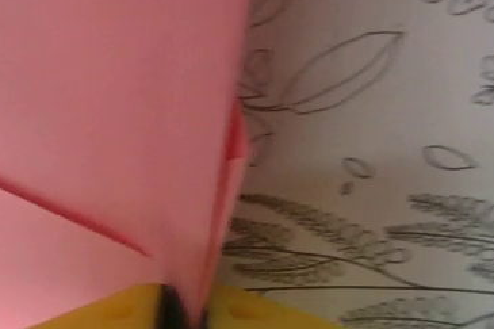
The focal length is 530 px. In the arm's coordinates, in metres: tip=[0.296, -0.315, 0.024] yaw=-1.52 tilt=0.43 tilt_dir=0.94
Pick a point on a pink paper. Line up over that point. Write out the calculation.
Pink paper: pixel (60, 31)
Spot straight below the gripper: (182, 306)
Offset right in the picture ~ -0.026 m
Offset up in the picture ~ 0.048 m
Picture right, in the arm's axes = (cos(yaw), sin(yaw)) = (cos(-1.52), sin(-1.52)) = (0.051, -0.999)
Picture up, in the arm's axes = (-sin(yaw), cos(yaw)) = (0.999, 0.051)
Move = offset right * picture right + offset up * picture up = -0.026 * (0.051, -0.999) + 0.048 * (0.999, 0.051) = (0.047, 0.028) m
New position = tip + move = (0.296, -0.315) + (0.047, 0.028) = (0.343, -0.287) m
Distance to move = sqrt(0.047**2 + 0.028**2) = 0.055 m
Lined up to begin with (within 0.02 m)? 0.055 >= 0.02, so no
